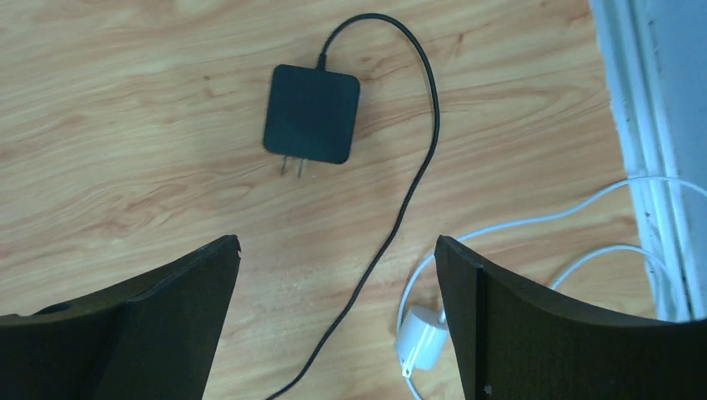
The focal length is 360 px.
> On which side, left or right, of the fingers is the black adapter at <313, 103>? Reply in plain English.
Left, I think.
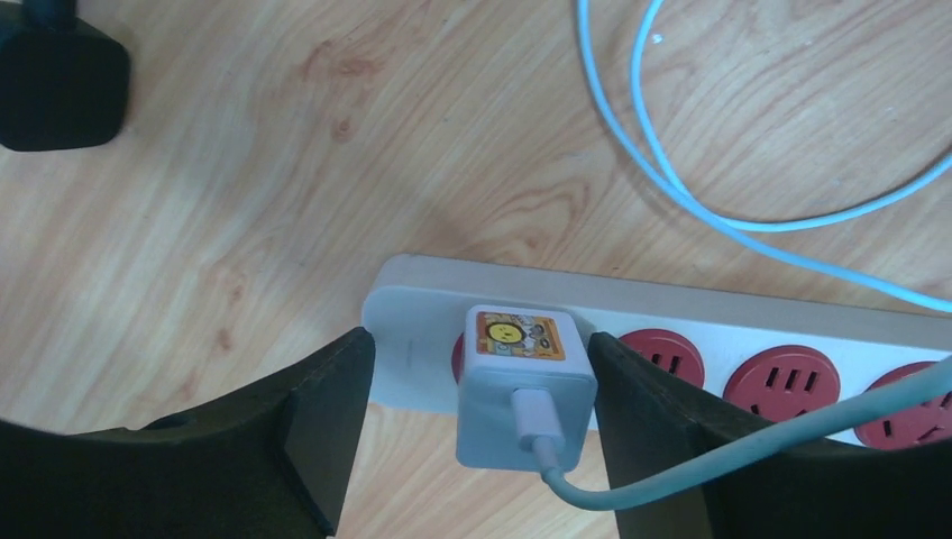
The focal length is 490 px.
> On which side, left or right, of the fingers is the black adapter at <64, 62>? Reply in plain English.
Left, I think.
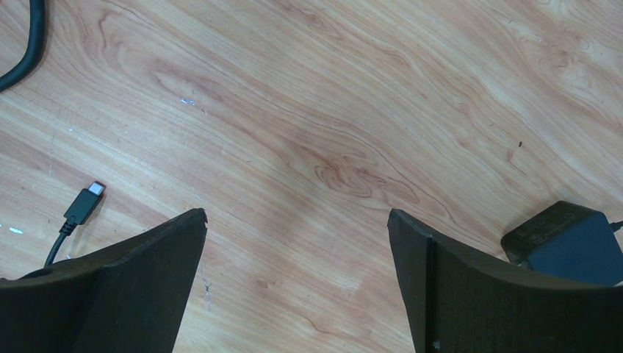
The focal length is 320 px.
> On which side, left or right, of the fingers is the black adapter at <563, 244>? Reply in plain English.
Right, I think.
